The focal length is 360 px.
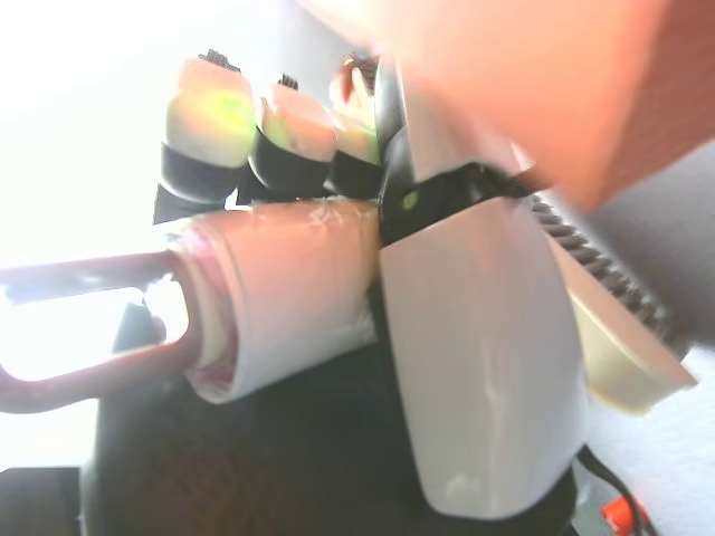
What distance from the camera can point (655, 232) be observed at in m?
0.167

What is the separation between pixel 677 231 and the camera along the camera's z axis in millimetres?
155

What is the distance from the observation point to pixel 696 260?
15.3 centimetres

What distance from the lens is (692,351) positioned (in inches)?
7.18
